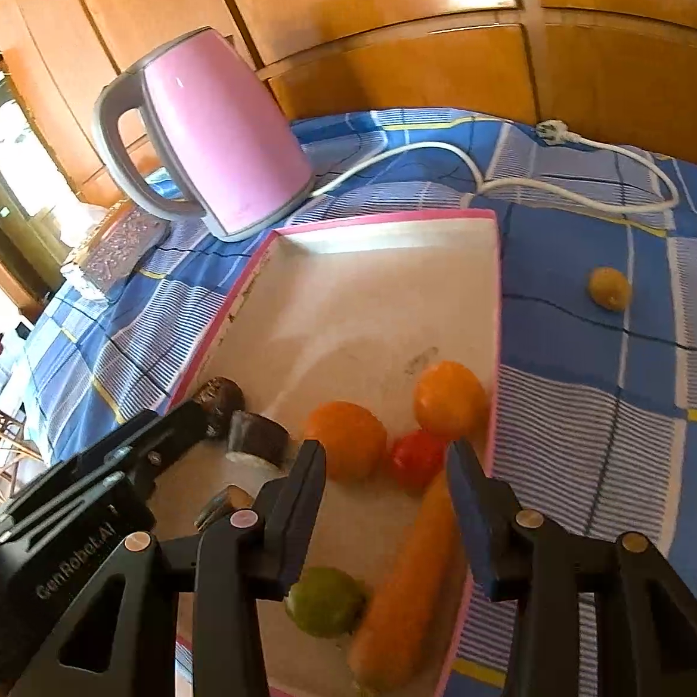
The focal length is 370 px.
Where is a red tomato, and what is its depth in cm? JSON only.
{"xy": [417, 458], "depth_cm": 15.1}
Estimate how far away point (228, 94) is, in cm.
26.7
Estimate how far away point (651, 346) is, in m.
0.177
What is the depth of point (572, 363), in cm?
18.7
